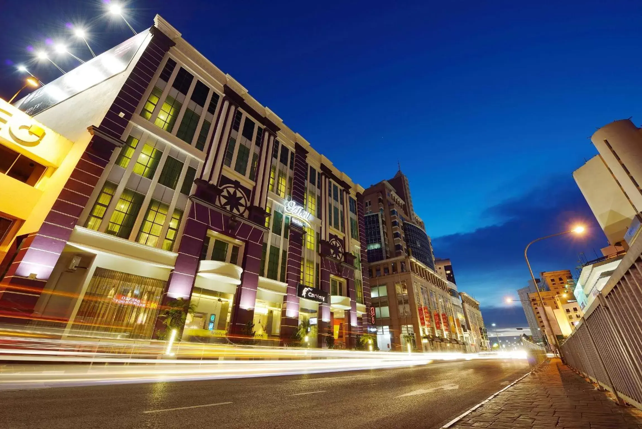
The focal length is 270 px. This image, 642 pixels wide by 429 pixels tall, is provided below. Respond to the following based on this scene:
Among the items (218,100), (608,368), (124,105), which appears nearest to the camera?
(608,368)

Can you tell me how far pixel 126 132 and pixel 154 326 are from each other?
14977 millimetres

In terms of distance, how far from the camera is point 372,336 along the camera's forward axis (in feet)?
122

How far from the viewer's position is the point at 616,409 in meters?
5.06

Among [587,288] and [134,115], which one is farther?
[587,288]

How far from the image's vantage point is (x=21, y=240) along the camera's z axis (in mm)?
16438

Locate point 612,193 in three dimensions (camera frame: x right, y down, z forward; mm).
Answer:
(40853, -2876, 37219)

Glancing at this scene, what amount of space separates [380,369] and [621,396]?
53.2 feet

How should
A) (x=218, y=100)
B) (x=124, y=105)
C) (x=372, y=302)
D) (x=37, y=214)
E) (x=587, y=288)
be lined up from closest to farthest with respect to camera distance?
1. (x=37, y=214)
2. (x=124, y=105)
3. (x=218, y=100)
4. (x=587, y=288)
5. (x=372, y=302)

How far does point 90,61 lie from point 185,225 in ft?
83.4

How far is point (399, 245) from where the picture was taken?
71.1 meters

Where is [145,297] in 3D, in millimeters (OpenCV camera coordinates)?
(-12844, 6034, 19422)

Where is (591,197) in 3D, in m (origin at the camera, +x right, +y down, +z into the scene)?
(41.37, -2.54, 40.56)

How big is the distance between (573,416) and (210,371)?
1314cm

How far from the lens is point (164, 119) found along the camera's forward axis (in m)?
23.9

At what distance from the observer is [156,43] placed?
986 inches

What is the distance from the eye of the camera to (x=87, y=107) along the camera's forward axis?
23.0 metres

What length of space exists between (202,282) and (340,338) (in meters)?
22.0

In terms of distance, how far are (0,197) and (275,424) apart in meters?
22.6

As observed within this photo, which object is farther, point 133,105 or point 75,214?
point 133,105

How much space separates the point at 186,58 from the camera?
27.3 meters

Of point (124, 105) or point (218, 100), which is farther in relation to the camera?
point (218, 100)

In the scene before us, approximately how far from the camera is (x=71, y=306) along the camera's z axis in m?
16.4
